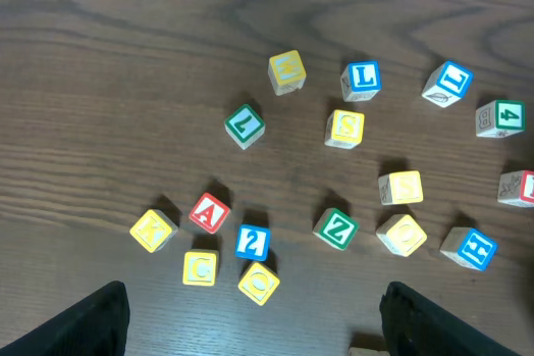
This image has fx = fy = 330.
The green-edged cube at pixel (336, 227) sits 9.2 inches from the gripper's fingertips.
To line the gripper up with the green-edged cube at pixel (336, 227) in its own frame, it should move 3.2 inches to the right and 4.1 inches down.
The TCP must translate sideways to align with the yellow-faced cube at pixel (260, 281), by 0.3 inches to the right.
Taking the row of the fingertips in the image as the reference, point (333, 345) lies below it.
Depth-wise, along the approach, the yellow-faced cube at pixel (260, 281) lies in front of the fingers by 6.6 inches.
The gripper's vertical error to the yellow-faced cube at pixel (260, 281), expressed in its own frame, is 5.7 inches down.
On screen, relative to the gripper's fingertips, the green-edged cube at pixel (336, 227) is higher.
